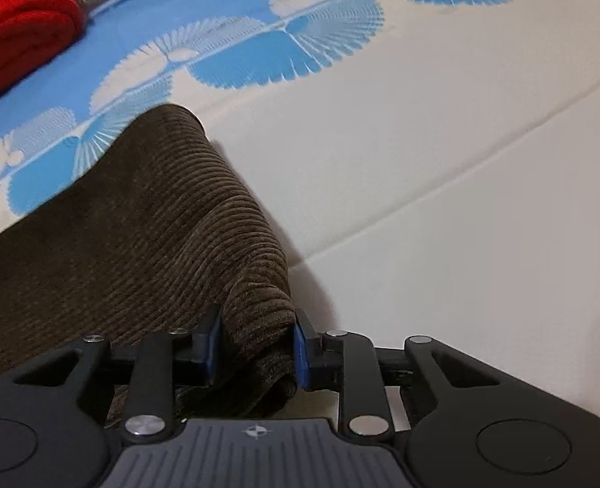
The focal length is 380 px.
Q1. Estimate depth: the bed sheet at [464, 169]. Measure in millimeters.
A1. I'd estimate 250mm.

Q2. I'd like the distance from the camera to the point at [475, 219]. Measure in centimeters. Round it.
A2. About 23cm.

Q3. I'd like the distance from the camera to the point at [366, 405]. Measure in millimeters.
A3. Close to 67mm.

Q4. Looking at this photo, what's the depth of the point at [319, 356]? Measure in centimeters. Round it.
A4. About 10cm.

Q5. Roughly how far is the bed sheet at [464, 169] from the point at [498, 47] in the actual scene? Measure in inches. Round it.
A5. Estimated: 7in.

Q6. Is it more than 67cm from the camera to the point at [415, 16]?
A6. No.

